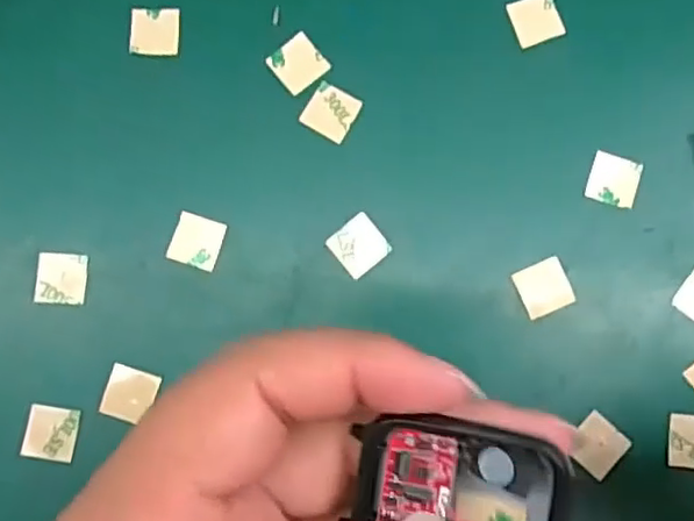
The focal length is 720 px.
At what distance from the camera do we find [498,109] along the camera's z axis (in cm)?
23.0

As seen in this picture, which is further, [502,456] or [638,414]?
[638,414]

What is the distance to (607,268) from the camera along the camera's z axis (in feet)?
0.727

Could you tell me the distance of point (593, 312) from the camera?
8.64 inches

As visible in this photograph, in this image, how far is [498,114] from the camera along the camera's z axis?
23.0cm

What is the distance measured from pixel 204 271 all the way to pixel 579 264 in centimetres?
11.7

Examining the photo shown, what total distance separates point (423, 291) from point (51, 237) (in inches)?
4.61

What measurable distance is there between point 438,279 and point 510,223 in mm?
29

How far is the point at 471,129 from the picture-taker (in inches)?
9.02

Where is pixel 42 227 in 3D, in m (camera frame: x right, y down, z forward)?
(-0.095, -0.010, 0.230)

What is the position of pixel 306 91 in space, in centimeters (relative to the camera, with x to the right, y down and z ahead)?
(-1.3, -5.4, 23.1)

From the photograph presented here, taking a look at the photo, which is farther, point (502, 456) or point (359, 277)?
point (359, 277)

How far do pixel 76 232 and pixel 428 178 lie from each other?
0.366 feet

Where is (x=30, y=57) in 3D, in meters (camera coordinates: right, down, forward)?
(-0.099, -0.064, 0.232)

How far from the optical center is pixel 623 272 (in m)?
0.221

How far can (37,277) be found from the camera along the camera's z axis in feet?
0.745

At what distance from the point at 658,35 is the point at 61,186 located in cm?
19.6

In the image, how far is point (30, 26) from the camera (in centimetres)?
23.4

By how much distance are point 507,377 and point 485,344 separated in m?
0.012

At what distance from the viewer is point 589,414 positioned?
0.216m
